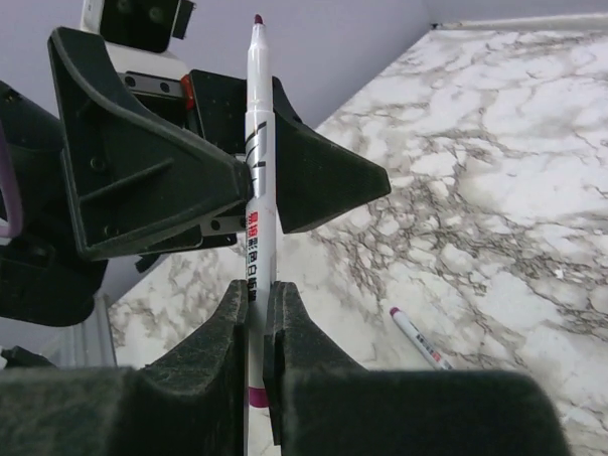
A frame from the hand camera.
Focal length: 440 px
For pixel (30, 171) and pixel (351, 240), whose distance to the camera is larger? pixel (351, 240)
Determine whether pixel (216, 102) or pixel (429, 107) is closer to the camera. pixel (216, 102)
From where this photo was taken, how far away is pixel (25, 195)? 0.249 m
